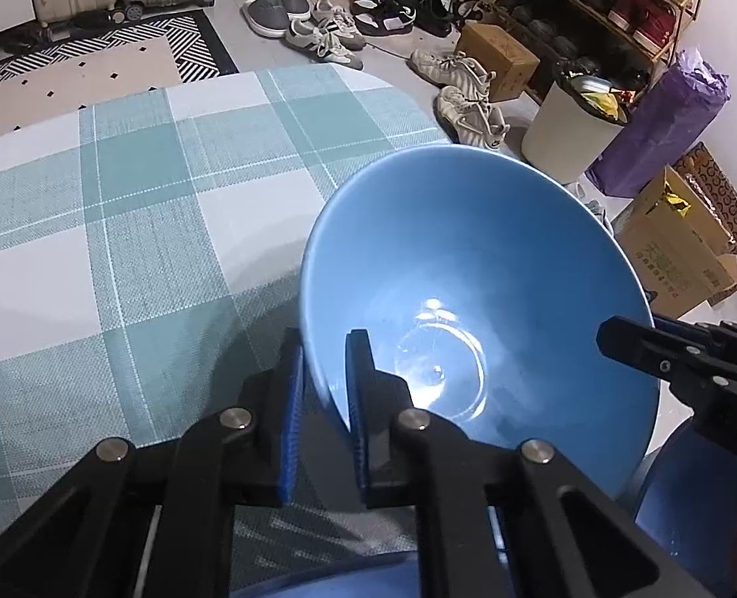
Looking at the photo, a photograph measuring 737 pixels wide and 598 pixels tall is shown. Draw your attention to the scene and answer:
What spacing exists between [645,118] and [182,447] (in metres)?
1.647

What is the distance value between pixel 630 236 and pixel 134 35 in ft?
6.319

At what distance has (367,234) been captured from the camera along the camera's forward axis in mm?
181

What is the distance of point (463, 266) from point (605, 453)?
133 mm

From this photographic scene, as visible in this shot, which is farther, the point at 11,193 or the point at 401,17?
the point at 401,17

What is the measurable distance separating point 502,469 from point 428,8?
1987mm

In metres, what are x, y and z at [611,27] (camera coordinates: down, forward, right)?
(-0.969, 1.067, 0.988)

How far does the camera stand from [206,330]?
0.207 m

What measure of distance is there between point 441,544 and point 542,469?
2.8 centimetres

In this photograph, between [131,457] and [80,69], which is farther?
[80,69]

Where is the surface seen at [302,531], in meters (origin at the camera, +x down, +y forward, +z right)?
(0.123, 0.183, -0.030)

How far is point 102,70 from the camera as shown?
3.267 ft

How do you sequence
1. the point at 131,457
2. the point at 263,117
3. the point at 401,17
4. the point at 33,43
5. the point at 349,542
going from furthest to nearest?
1. the point at 401,17
2. the point at 33,43
3. the point at 263,117
4. the point at 349,542
5. the point at 131,457

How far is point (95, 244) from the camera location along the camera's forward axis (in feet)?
0.668

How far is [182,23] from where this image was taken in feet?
3.935

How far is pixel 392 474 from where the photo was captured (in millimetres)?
76

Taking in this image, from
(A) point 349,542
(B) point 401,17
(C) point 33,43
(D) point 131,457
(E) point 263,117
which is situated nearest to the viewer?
(D) point 131,457

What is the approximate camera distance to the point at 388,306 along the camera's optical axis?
0.684 ft

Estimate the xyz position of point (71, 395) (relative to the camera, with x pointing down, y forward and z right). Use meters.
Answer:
(0.059, 0.167, -0.153)

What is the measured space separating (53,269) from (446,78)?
1.471 metres

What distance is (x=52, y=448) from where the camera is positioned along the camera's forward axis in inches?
5.95

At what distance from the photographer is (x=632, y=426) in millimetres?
169

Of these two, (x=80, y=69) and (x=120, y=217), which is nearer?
(x=120, y=217)
